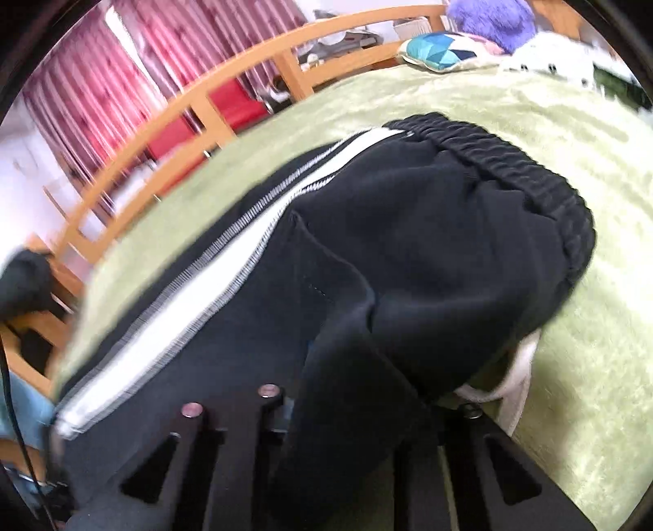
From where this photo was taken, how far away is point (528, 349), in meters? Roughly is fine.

Approximately 0.08 m.

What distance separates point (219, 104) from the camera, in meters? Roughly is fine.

1.35 m, roughly.

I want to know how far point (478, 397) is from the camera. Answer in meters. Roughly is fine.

Roughly 0.09 m.

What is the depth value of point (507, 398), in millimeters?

Approximately 81 mm.

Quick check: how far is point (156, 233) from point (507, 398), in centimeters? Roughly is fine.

Roughly 64 cm in a straight line.

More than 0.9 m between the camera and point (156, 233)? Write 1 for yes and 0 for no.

0

